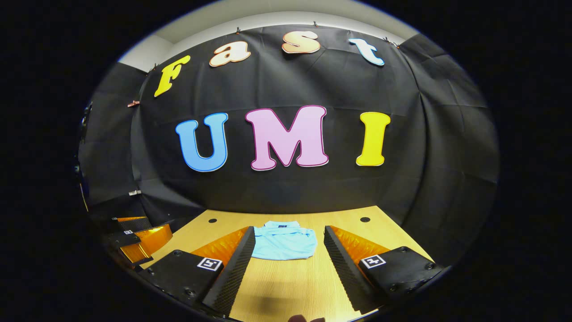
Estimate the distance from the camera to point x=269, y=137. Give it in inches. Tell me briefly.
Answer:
Around 23.6 in.
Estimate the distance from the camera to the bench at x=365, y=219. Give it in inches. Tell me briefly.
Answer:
Around 22.5 in.
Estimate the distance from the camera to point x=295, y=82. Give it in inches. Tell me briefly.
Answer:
Around 20.8 in.
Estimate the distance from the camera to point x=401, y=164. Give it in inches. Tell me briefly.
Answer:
Around 23.6 in.
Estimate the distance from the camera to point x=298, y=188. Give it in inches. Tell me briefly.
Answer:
Around 27.1 in.
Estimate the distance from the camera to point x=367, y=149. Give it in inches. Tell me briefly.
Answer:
Around 23.5 in.
